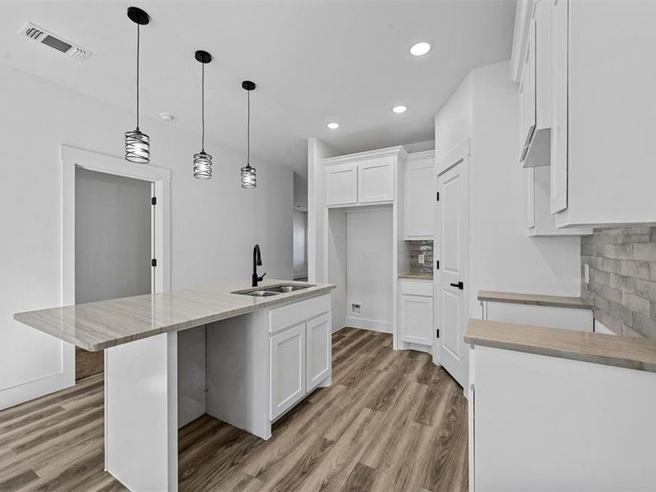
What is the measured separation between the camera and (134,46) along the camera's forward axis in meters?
2.21

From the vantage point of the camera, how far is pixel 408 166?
3.92 metres

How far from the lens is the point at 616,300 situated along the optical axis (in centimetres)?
155

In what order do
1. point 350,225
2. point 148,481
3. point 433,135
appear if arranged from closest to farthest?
1. point 148,481
2. point 433,135
3. point 350,225

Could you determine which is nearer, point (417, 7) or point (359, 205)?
point (417, 7)

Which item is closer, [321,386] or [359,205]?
[321,386]

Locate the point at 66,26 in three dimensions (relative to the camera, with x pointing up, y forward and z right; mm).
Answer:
(1441, 1997, -1718)

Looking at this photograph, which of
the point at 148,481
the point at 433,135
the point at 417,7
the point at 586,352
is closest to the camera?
the point at 586,352

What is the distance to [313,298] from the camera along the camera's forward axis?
96.9 inches

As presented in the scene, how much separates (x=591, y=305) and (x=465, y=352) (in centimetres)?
104

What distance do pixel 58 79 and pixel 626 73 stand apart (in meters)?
3.77

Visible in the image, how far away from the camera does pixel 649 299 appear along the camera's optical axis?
123cm

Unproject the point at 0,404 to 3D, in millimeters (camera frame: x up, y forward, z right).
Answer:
(-1236, 2362, -2555)

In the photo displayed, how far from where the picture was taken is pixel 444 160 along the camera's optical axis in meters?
3.07

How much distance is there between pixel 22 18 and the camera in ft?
6.30

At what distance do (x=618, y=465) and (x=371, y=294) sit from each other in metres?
3.63

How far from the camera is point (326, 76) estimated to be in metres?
2.65

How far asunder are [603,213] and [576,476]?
35.3 inches

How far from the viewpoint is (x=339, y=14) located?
1927mm

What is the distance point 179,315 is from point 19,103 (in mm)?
2515

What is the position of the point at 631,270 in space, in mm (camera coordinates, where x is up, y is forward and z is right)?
(-108, 1387, 1354)

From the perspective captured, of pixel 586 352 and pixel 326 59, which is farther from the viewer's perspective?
pixel 326 59

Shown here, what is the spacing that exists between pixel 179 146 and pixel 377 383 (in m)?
3.54
